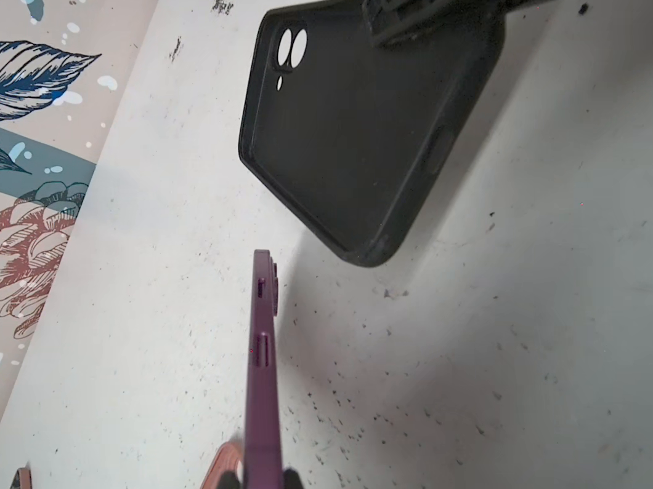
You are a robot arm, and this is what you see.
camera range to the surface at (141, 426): 32 cm.
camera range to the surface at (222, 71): 38 cm.
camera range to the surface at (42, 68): 52 cm.
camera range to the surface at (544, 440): 15 cm.
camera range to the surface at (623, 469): 14 cm.
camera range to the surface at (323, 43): 17 cm.
